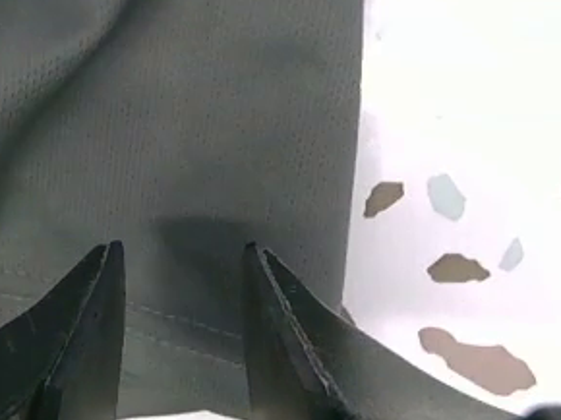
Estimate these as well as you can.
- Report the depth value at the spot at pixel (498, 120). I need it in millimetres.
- 161 mm.
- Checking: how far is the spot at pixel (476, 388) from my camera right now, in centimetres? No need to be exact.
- 19 cm.
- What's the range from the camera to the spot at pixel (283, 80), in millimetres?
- 154 mm.
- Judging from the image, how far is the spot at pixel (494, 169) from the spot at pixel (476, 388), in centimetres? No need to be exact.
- 6 cm.
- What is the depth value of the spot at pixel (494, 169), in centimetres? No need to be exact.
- 17 cm.
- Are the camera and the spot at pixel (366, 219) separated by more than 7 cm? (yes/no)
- Yes.
